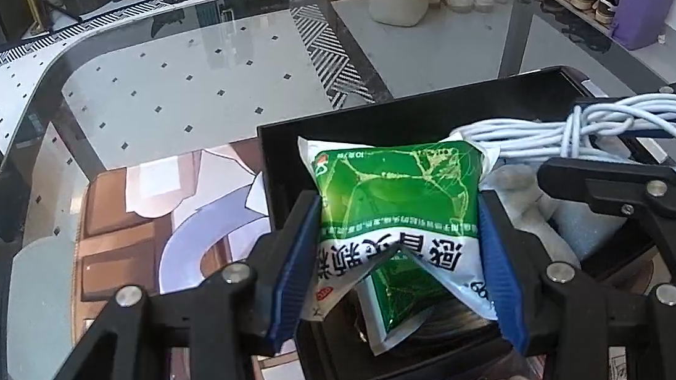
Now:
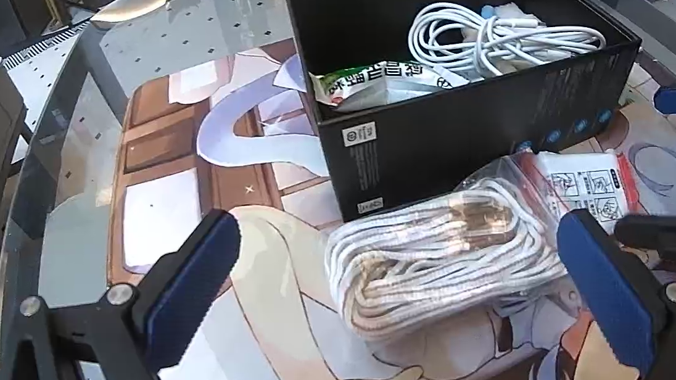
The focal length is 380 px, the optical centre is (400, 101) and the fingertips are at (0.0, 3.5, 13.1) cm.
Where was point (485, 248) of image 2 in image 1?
out of view
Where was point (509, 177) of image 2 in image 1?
[528, 374]
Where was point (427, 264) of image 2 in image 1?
out of view
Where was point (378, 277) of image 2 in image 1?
out of view
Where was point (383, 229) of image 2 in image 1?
out of view
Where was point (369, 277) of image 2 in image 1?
out of view
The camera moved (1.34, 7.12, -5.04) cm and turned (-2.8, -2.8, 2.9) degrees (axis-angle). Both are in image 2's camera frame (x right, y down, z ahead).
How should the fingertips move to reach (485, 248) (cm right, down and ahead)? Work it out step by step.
Same point in image 1: out of view, so can't triangulate
Depth ≈ 14.6 cm
Right of the camera ≈ 3.5 cm
Down from the camera ≈ 6.1 cm
From the fingertips = (right, down, depth) − fingertips = (3.5, 6.1, 14.6) − (0.0, 3.5, 13.1) = (3.5, 2.6, 1.5) cm
Between the fingers? no
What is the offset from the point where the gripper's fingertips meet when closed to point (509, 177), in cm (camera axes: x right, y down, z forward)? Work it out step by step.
Same point in image 1: (528, 374)
Lens distortion: too large to triangulate
Depth ≈ 17.5 cm
Right of the camera ≈ 5.3 cm
Down from the camera ≈ 3.6 cm
From the fingertips = (right, down, depth) − fingertips = (5.3, 3.6, 17.5) − (0.0, 3.5, 13.1) = (5.3, 0.1, 4.4) cm
Between the fingers? no
